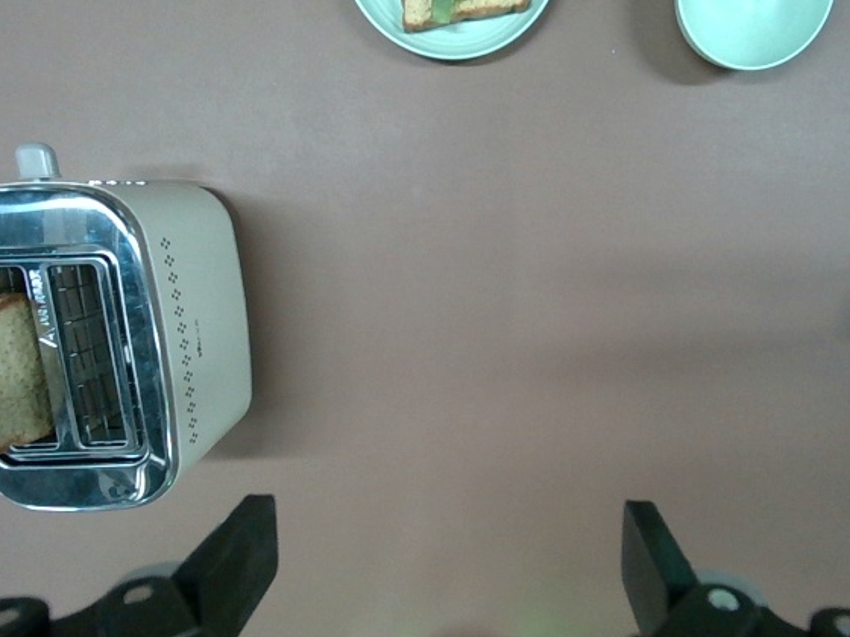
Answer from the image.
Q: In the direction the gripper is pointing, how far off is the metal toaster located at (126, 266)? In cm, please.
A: 26.1 cm more.
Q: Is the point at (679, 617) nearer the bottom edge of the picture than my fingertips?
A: Yes.
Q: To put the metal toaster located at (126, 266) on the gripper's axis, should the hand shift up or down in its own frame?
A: You'd move up.
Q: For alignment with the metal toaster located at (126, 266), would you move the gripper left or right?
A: Left, no doubt.
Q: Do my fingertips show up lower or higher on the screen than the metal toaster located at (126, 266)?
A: In the picture, the fingertips appear lower than the metal toaster located at (126, 266).
